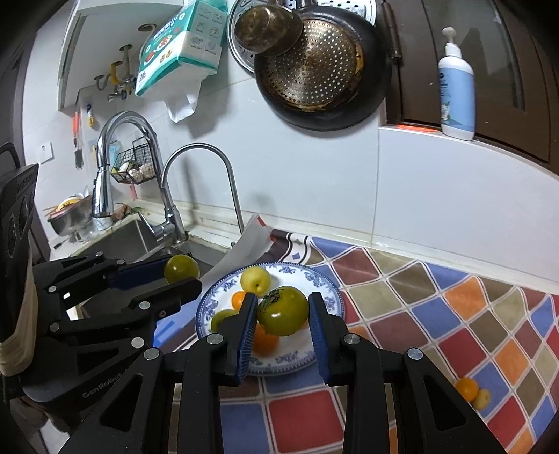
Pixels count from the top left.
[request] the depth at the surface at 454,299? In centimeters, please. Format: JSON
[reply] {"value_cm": 26.2}
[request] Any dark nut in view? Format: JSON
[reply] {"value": false}
